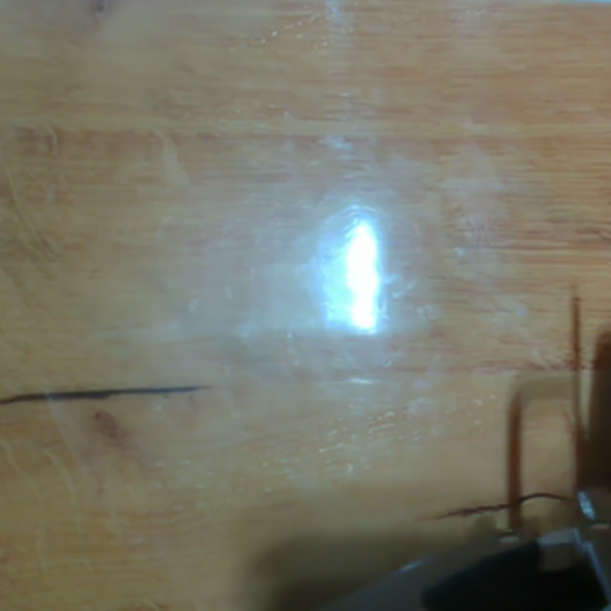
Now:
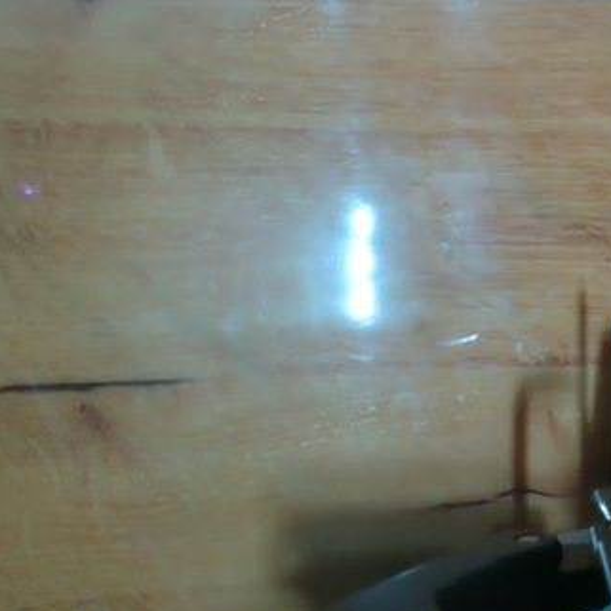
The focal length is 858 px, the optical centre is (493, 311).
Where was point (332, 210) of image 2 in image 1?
[345, 216]
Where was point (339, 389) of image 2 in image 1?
[355, 394]
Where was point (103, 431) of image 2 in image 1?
[119, 439]
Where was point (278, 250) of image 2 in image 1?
[293, 256]
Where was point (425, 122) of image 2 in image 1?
[437, 128]
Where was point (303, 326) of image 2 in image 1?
[318, 332]
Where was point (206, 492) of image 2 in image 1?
[223, 500]
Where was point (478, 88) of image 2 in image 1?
[489, 94]
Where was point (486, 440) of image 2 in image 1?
[502, 444]
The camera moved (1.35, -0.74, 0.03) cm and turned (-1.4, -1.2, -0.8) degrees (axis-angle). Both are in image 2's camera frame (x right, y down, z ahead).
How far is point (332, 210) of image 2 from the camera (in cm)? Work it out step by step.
In image 1: (345, 216)
Lens distortion: small
Corrected for the turn = (345, 216) rotated by (1.4, 1.2, 0.8) degrees = (365, 193)
Shift in x = 365 − 332 = 33 px
Pixels from centre = 365 − 493 = -128 px
Depth = (focal length × move right − pixels from centre × move ahead) ÷ shift = (858 × 1.35 − (-128) × 0.03) ÷ 33 = (1158.3 − (-3.84)) ÷ 33 = 1162.14 ÷ 33 = 35.2 cm
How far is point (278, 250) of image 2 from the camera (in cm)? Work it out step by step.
In image 1: (293, 256)
Lens distortion: small
Corrected for the turn = (293, 256) rotated by (1.4, 1.2, 0.8) degrees = (312, 233)
Shift in x = 312 − 278 = 34 px
Pixels from centre = 312 − 493 = -181 px
Depth = (focal length × move right − pixels from centre × move ahead) ÷ shift = (858 × 1.35 − (-181) × 0.03) ÷ 34 = (1158.3 − (-5.43)) ÷ 34 = 1163.73 ÷ 34 = 34.2 cm
